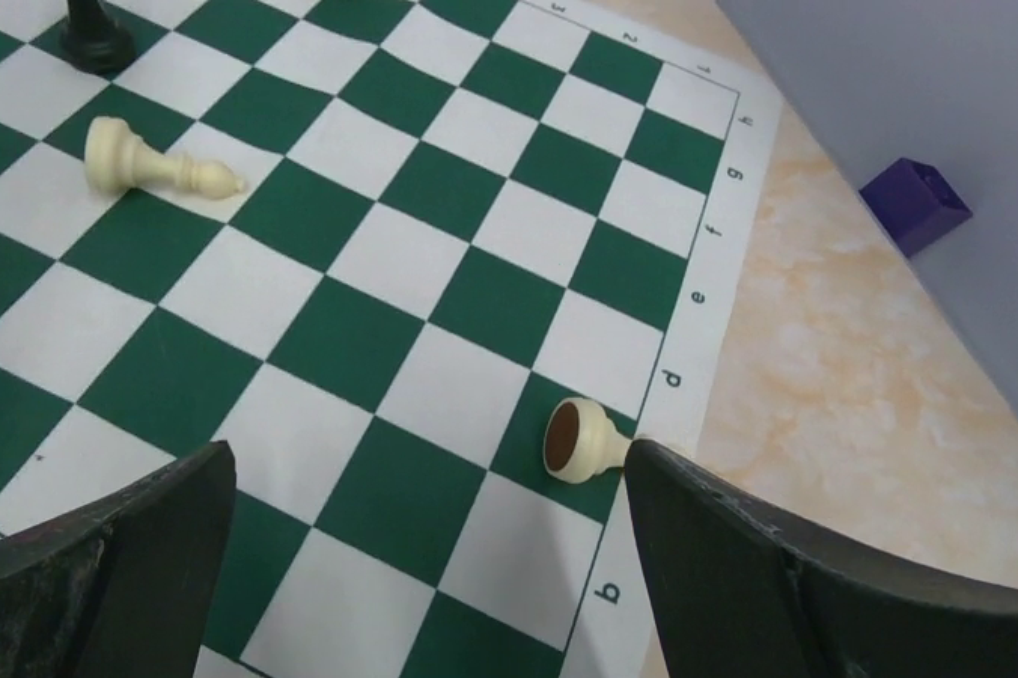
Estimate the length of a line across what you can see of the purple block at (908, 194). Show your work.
Physical span ≈ 4.0 cm
Edge pixels: (887, 167), (940, 237)
Span in pixels = √((940 - 887)² + (237 - 167)²) = 88 px
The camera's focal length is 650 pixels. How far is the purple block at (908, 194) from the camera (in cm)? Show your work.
Depth = focal length · physical span / span in pixels = 650 · 4.0 / 88 = 29.5 cm
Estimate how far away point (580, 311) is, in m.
0.222
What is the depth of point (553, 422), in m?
0.191
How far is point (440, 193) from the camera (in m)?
0.238
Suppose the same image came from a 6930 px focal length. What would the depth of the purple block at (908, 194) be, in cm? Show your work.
Depth = focal length · physical span / span in pixels = 6930 · 4.0 / 88 = 315.0 cm
